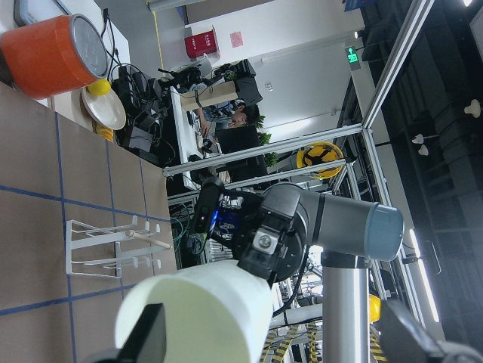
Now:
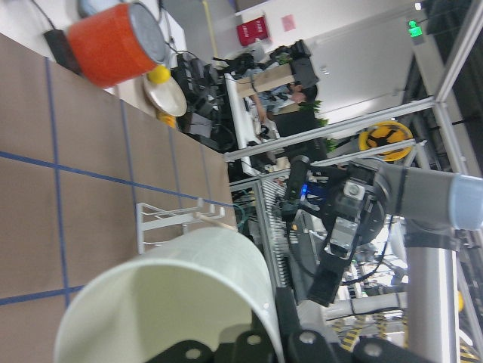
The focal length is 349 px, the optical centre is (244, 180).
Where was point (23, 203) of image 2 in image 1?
out of view
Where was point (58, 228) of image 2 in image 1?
out of view
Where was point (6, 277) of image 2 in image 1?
out of view
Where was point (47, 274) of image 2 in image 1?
out of view
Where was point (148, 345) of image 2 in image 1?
out of view
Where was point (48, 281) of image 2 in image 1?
out of view
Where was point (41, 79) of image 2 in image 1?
out of view
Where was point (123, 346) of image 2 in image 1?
out of view
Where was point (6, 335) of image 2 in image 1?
out of view
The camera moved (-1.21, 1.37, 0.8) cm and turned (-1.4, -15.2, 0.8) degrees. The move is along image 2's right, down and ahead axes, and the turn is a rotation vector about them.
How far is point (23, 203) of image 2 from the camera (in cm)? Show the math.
Match in image 1: out of view, so can't triangulate
Depth ≈ 55.8 cm
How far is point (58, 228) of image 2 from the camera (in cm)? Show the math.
Match in image 1: out of view, so can't triangulate
Depth ≈ 60.5 cm
